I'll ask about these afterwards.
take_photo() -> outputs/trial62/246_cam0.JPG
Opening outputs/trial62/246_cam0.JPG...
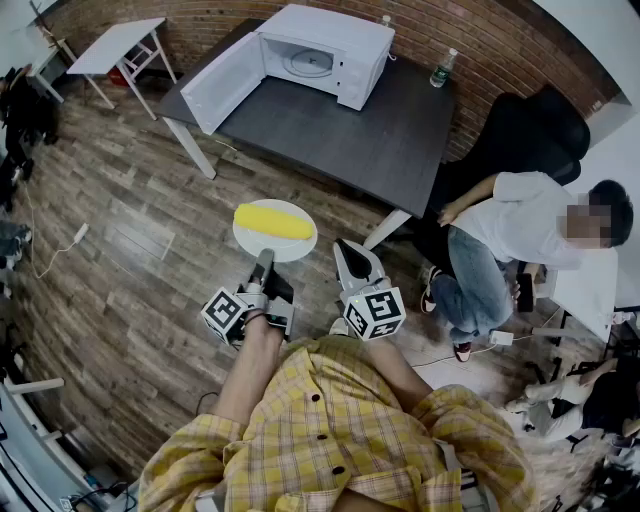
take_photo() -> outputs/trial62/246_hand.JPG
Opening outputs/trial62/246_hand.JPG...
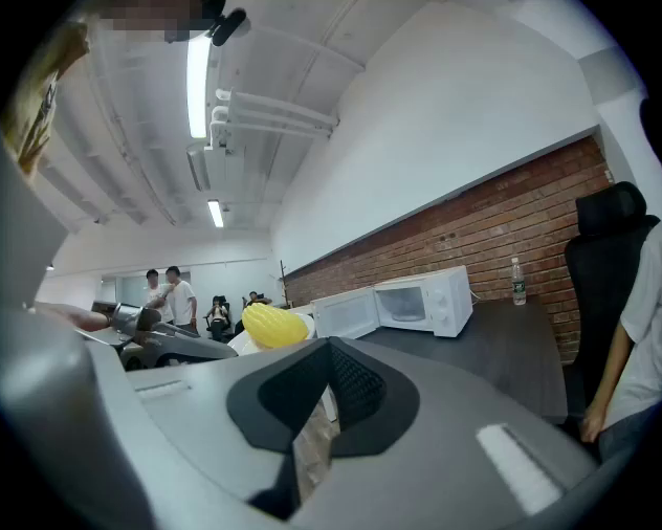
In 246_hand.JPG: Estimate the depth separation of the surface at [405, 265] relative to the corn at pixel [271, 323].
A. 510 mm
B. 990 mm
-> B. 990 mm
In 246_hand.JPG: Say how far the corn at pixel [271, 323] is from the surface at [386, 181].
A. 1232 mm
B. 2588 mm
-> A. 1232 mm
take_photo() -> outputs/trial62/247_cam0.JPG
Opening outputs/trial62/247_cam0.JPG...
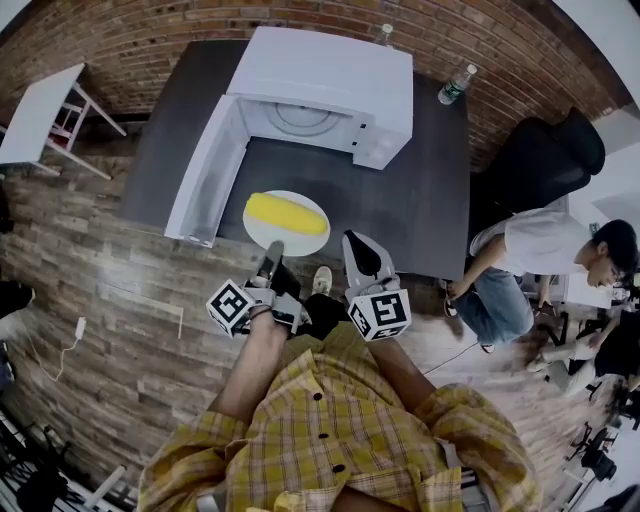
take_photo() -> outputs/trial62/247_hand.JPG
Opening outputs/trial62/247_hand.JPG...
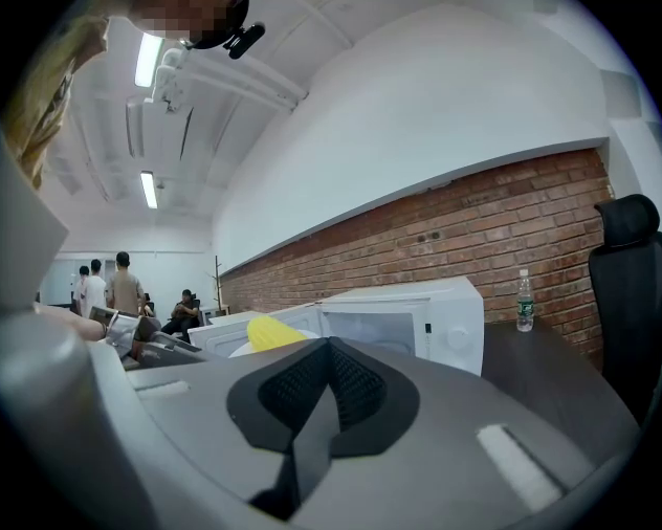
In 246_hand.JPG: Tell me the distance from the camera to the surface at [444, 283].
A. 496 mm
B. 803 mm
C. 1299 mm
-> A. 496 mm
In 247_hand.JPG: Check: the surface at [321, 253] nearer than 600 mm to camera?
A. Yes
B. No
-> B. No
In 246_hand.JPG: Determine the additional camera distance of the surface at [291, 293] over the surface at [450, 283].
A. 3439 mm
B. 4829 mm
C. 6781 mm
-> A. 3439 mm
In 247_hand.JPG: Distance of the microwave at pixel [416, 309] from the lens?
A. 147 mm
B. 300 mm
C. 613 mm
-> B. 300 mm
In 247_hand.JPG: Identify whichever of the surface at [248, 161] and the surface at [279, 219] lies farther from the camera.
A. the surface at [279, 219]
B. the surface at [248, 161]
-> B. the surface at [248, 161]
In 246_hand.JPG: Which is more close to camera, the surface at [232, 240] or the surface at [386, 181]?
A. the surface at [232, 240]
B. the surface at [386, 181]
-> B. the surface at [386, 181]
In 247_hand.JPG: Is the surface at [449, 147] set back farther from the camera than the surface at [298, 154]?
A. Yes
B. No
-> B. No
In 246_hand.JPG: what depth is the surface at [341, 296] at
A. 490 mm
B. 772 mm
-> B. 772 mm
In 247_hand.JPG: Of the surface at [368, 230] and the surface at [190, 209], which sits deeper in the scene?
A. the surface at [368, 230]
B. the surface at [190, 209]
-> B. the surface at [190, 209]
